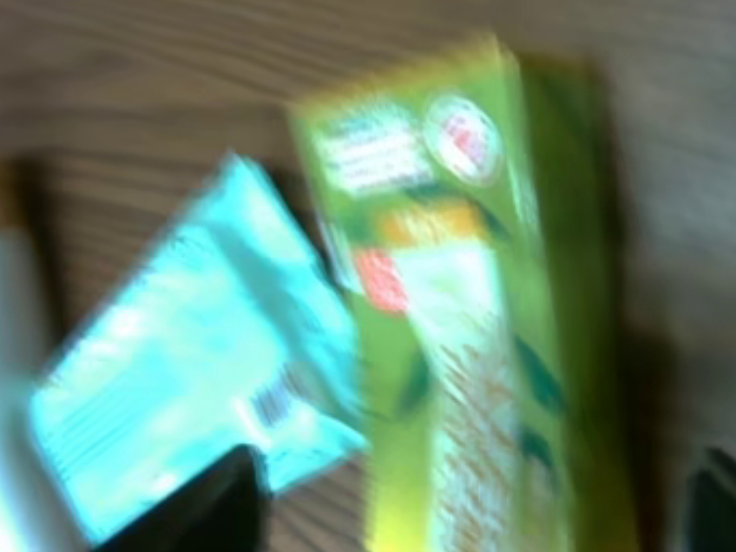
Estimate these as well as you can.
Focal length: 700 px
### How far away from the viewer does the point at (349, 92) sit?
190 millimetres

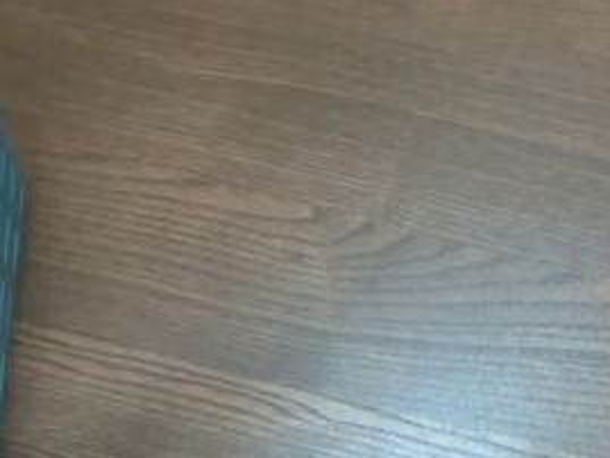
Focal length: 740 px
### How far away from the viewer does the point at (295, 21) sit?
558 millimetres

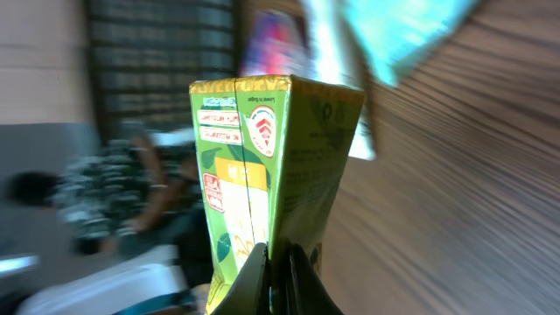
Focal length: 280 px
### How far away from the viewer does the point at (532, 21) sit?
141 millimetres

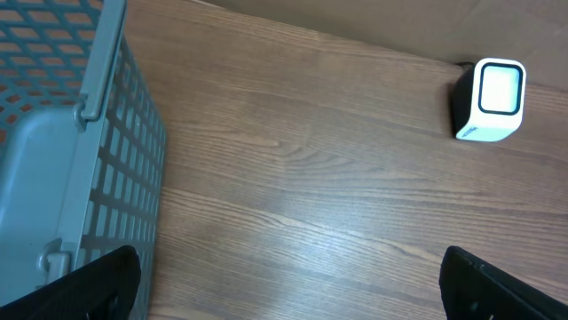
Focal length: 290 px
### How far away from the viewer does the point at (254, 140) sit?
504 millimetres

